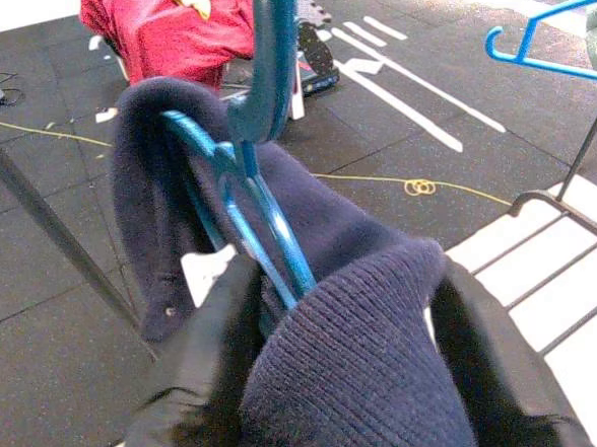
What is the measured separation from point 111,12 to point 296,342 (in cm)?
140.3

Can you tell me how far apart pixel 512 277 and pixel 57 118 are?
61.17 inches

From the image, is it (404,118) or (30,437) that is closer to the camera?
(30,437)

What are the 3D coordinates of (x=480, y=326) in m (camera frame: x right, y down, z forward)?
(0.034, 0.019, 0.075)

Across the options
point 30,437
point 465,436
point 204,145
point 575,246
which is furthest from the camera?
point 575,246

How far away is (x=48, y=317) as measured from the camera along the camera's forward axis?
956 mm

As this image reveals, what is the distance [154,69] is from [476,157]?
0.957 meters

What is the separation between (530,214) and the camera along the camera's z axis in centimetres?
111.5

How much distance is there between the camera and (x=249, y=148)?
0.108 m

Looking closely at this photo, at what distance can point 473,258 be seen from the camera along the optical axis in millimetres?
1023

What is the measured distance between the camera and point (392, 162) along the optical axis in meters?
1.255

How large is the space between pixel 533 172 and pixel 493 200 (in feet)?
0.618

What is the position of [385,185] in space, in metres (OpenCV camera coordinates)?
(0.255, -0.109, 1.190)

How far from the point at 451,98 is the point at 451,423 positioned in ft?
5.192

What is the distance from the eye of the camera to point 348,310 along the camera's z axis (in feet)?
0.221

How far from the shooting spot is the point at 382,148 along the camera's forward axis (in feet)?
4.266

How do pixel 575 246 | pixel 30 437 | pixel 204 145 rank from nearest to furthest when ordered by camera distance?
pixel 204 145 → pixel 30 437 → pixel 575 246

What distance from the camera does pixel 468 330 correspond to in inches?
3.02

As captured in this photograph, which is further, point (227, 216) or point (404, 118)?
point (404, 118)

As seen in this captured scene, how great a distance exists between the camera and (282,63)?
7.5cm

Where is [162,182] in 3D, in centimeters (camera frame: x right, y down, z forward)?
(-5.2, -1.6, 16.0)

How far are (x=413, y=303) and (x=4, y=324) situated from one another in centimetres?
113.5
